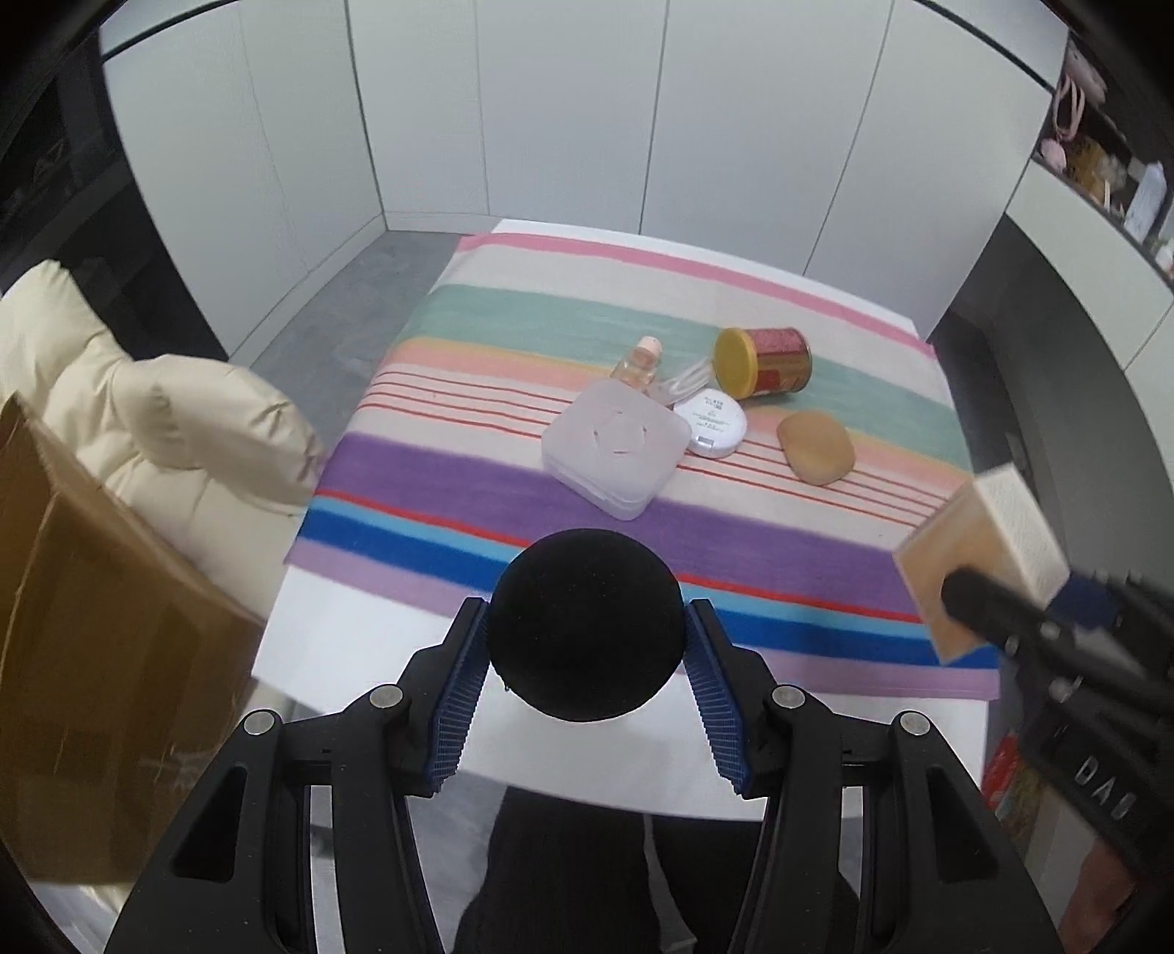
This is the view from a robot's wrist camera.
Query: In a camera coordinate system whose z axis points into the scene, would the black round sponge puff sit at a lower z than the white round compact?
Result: Yes
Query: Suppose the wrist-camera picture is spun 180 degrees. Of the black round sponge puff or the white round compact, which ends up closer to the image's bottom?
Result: The white round compact
